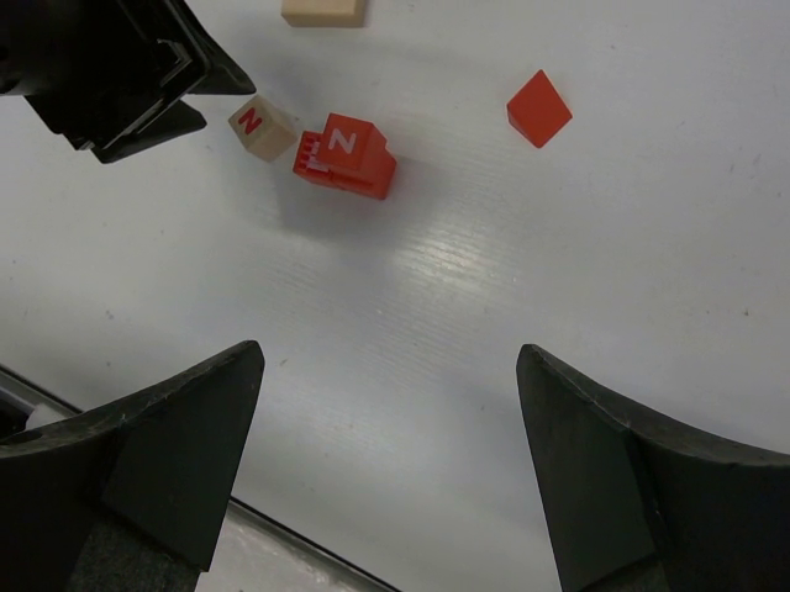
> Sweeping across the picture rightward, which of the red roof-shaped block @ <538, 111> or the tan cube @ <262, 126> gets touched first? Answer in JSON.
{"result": "the tan cube"}
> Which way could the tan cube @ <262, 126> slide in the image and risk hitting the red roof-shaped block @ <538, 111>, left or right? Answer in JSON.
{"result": "right"}
